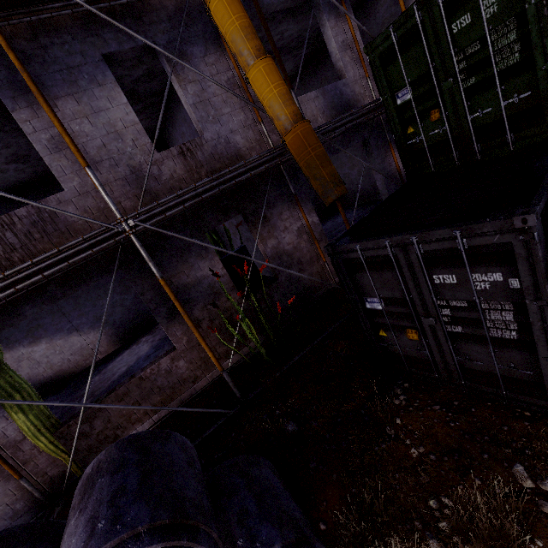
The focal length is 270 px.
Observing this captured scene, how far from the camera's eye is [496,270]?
9.20 feet

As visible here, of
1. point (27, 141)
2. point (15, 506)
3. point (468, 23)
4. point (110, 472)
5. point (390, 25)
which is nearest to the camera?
point (110, 472)

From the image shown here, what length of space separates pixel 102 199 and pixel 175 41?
12.7 feet

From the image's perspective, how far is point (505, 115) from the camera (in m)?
3.94

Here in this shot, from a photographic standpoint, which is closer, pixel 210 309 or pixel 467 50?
pixel 467 50

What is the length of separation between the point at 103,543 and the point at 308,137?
4566mm

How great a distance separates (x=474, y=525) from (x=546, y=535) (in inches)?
21.6

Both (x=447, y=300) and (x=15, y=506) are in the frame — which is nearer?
(x=447, y=300)

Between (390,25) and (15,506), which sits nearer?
(390,25)

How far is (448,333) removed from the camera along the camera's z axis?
3.66 meters

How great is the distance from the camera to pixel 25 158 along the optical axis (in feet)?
29.9

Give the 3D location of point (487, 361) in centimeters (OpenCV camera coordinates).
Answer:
(268, 110, 344)

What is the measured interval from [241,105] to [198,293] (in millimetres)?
4745

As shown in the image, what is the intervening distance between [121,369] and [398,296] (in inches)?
403

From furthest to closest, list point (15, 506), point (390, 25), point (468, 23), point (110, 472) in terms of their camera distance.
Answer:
1. point (15, 506)
2. point (390, 25)
3. point (468, 23)
4. point (110, 472)

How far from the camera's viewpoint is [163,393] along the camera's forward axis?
639 cm

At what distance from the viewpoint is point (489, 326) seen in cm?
321

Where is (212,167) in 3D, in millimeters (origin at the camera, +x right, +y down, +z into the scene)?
(-1467, -2555, 6566)

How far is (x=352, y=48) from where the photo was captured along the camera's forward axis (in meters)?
8.13

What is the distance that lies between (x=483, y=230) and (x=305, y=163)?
7.73 feet

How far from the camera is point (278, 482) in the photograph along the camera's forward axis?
3227 millimetres

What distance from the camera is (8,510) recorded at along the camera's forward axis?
5277mm

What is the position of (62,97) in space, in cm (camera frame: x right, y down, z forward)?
(-405, -338, 524)
